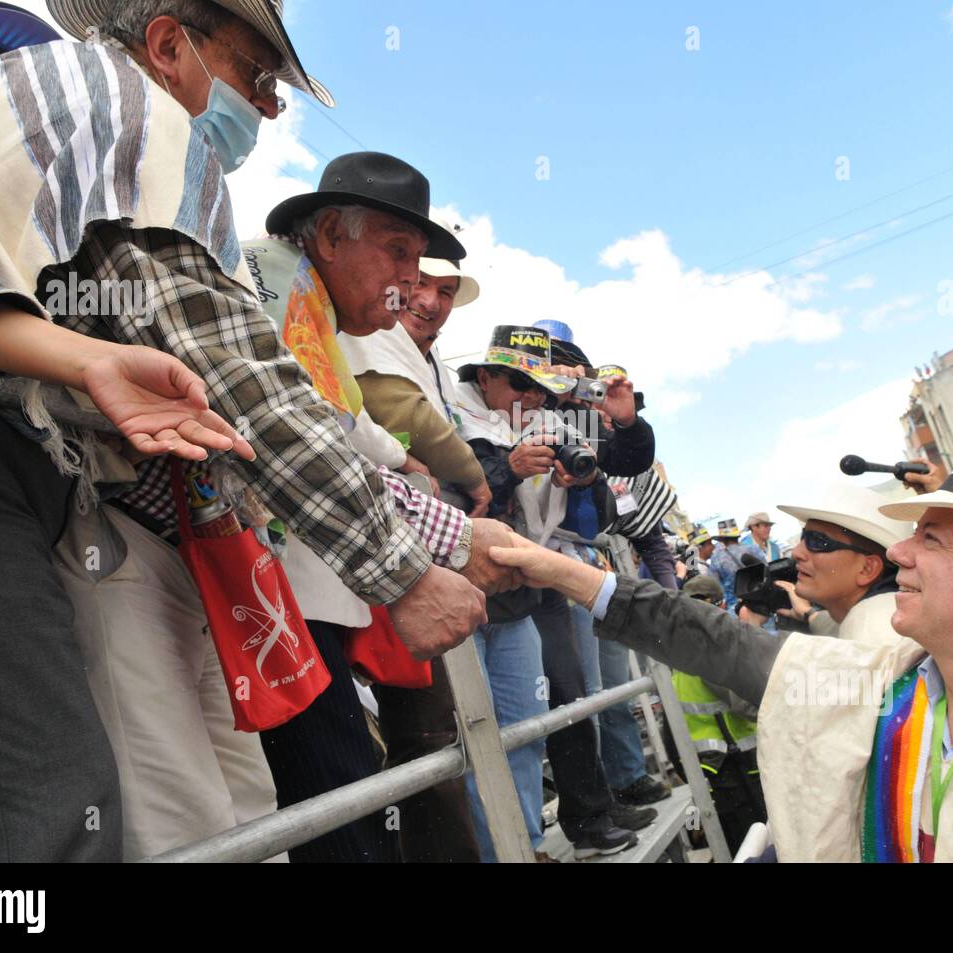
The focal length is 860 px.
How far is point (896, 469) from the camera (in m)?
3.510
